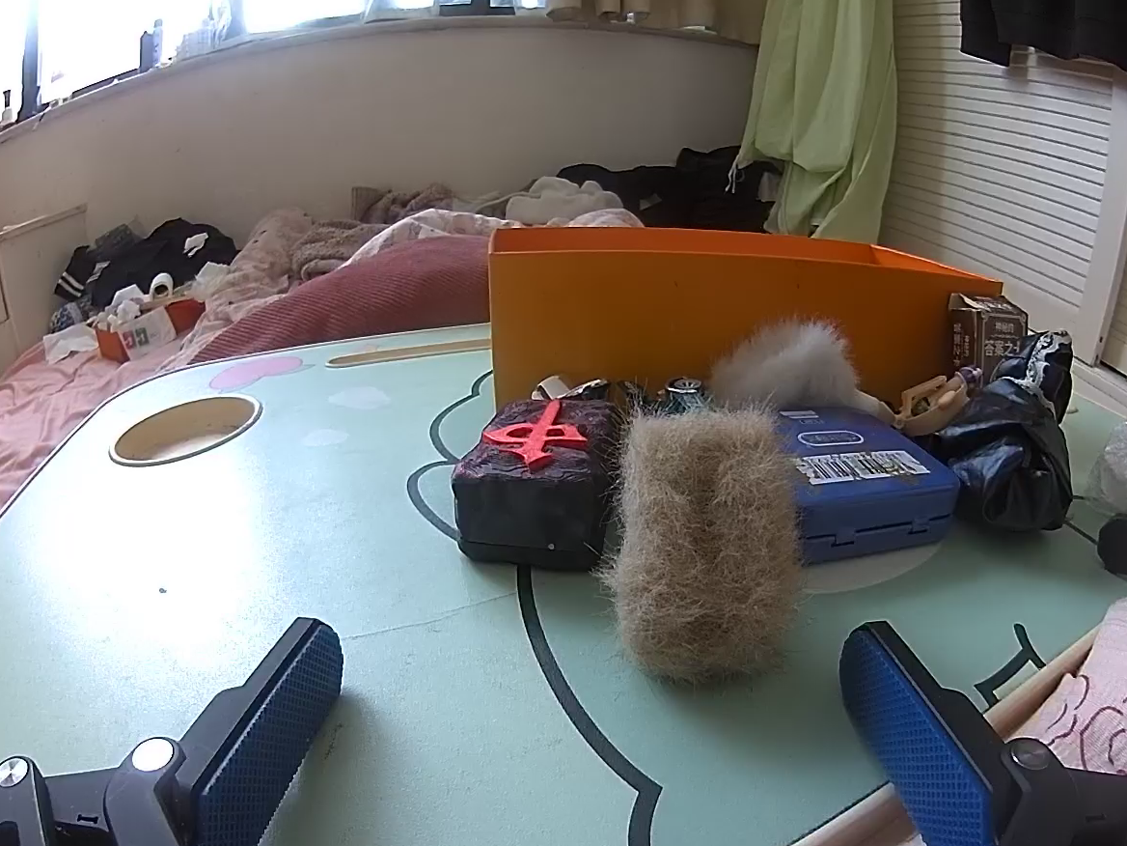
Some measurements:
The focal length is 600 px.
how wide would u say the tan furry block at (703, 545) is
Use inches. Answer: approx. 1.3 in
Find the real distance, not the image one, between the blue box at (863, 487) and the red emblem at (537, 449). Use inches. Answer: approx. 3.3 in
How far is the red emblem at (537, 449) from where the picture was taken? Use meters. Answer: approx. 0.146 m
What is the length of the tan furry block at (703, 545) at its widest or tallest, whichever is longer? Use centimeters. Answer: approx. 5.3 cm
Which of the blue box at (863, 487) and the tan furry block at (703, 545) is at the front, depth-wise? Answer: the tan furry block
